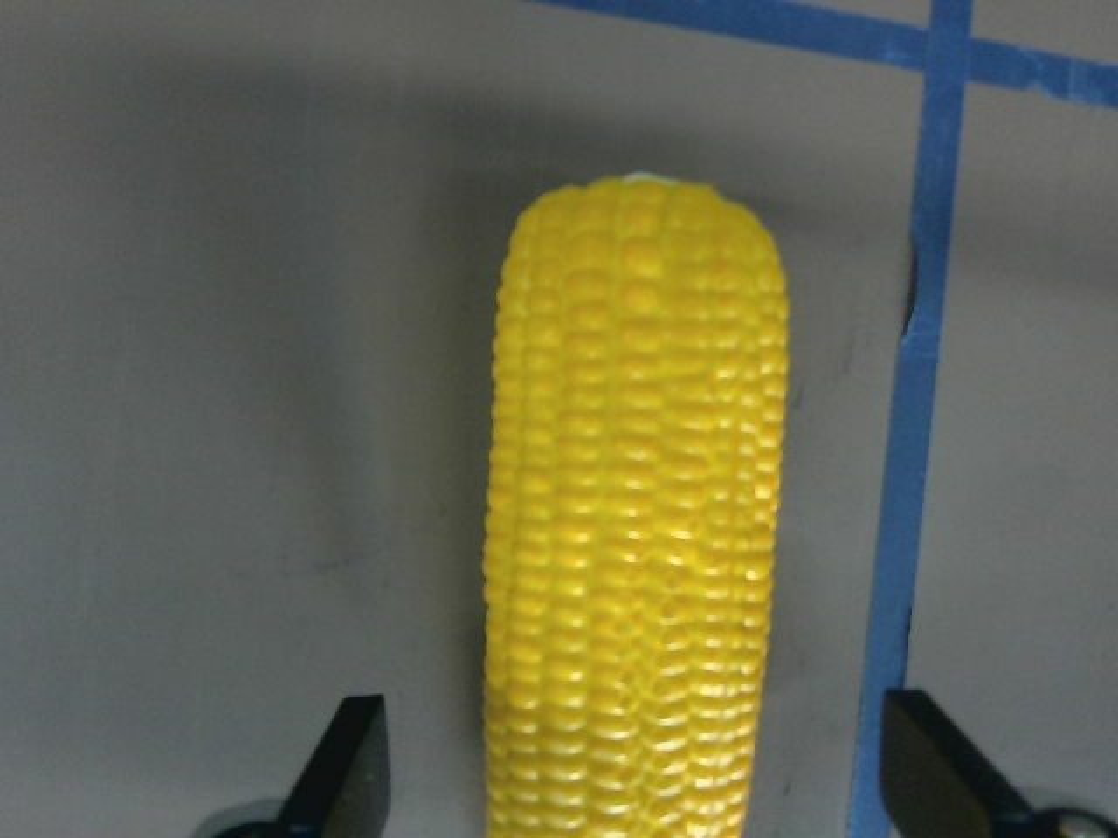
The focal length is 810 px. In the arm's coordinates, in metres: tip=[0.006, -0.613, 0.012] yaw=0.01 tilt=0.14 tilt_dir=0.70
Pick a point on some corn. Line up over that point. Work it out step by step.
Corn: pixel (641, 362)
Where the gripper would land: (626, 711)
Error right in the picture ≈ -0.003 m
Error up in the picture ≈ 0.067 m
Picture right, in the arm's axes = (cos(yaw), sin(yaw)) = (cos(0.01), sin(0.01)) = (1.000, 0.010)
Picture up, in the arm's axes = (-sin(yaw), cos(yaw)) = (-0.010, 1.000)
Move = error right · picture right + error up · picture up = -0.003 · (1.000, 0.010) + 0.067 · (-0.010, 1.000) = (-0.004, 0.067) m
Goal = tip + move = (0.006, -0.613) + (-0.004, 0.067) = (0.002, -0.546) m
Length of the move = √((-0.004)² + 0.067²) = 0.067 m
Lined up to begin with (within 0.02 m)? 0.067 ≥ 0.02, so no
